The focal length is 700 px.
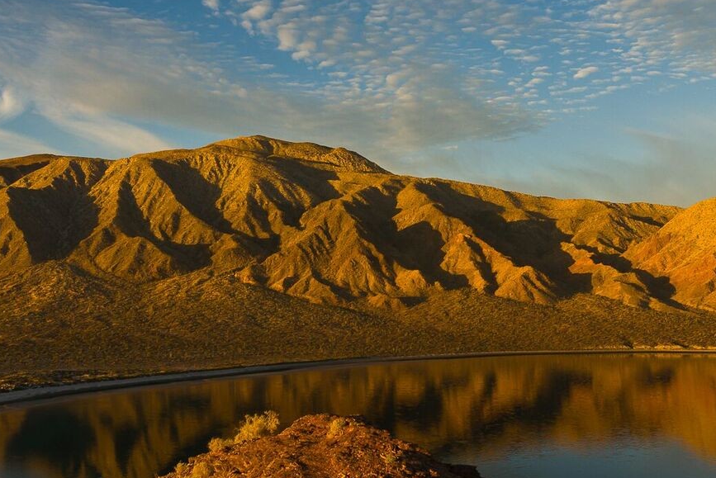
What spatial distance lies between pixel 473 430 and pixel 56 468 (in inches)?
1057

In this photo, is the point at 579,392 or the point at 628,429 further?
the point at 579,392

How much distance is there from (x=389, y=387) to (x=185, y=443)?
29.2m

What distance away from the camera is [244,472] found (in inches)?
552

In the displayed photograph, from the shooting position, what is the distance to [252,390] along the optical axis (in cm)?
6538

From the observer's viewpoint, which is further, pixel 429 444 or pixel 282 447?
pixel 429 444

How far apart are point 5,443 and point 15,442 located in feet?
2.02

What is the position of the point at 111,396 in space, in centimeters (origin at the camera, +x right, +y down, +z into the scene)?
(-2343, 1508, 6284)

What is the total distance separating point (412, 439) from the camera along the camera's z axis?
42261mm

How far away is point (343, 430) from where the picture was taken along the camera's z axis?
1509cm

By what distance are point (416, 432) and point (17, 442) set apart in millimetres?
26677

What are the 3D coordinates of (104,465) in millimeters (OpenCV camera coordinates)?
(-14671, 13164, 37967)

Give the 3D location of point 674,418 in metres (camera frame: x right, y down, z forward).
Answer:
(22.68, 13.29, 51.96)

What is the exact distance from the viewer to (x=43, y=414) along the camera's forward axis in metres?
53.7

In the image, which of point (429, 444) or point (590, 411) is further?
point (590, 411)

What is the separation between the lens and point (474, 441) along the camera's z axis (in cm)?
4365

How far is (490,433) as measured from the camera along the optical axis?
1826 inches

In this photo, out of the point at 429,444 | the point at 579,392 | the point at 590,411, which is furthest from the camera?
the point at 579,392

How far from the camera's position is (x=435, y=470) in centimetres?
1396

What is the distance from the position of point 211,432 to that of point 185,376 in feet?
101

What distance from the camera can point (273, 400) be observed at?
194 ft

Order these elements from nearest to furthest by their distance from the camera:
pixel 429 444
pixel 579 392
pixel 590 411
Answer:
pixel 429 444, pixel 590 411, pixel 579 392

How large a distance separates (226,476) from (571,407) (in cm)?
4777
